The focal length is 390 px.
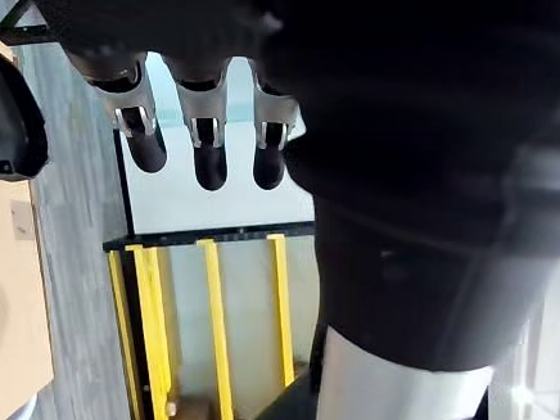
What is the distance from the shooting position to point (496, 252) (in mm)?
61

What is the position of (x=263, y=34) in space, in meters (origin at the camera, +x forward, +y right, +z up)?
(0.070, -0.003, 0.031)

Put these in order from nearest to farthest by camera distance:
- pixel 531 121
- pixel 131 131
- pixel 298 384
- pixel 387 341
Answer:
pixel 531 121
pixel 387 341
pixel 298 384
pixel 131 131

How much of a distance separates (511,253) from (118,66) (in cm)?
10.0

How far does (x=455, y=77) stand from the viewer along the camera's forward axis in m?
0.053

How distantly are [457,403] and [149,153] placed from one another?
15.0cm

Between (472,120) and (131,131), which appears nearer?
(472,120)

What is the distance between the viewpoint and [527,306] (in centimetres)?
7.3

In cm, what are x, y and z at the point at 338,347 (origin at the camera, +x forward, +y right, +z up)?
(8.3, 1.2, -3.0)

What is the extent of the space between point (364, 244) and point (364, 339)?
0.88 inches

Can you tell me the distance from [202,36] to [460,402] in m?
0.093

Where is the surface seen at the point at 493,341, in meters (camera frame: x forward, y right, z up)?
(0.074, 0.041, -0.025)

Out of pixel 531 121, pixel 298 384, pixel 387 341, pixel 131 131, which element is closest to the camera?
pixel 531 121

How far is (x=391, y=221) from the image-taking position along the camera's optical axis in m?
0.063

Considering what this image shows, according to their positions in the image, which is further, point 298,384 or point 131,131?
point 131,131

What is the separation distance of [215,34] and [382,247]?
0.054 metres

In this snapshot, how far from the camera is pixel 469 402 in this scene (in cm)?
8.0

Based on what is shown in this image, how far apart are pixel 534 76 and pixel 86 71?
0.341 feet

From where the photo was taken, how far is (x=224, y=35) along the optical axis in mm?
80

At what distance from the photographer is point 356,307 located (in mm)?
76

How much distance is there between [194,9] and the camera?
3.00 inches

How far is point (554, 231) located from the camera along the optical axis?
6.0 centimetres

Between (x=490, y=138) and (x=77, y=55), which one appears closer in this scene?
(x=490, y=138)
